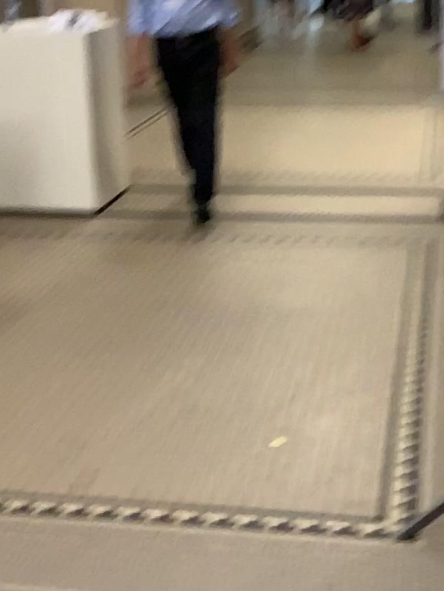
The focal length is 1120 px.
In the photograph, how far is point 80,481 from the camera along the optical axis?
3.16 m

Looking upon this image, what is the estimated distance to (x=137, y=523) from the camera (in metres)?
2.93

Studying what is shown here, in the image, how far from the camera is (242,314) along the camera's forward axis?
14.5 feet

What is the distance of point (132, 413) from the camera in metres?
3.58

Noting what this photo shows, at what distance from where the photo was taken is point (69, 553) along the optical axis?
2.81 m

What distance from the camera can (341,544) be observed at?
279 centimetres

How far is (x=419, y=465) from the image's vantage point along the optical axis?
124 inches

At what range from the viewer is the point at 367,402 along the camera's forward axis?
358 cm
